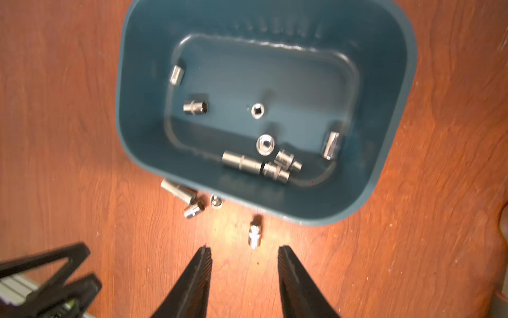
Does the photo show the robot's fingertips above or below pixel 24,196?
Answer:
Below
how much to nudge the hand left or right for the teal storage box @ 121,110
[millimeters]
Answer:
Left: 133 millimeters
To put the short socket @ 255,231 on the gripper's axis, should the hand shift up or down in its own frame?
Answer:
Down
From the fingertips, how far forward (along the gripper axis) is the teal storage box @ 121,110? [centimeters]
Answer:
About 12.2 centimeters
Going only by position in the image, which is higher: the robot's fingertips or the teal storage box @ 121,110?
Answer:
The teal storage box @ 121,110
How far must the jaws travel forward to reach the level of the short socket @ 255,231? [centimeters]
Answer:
About 9.3 centimeters
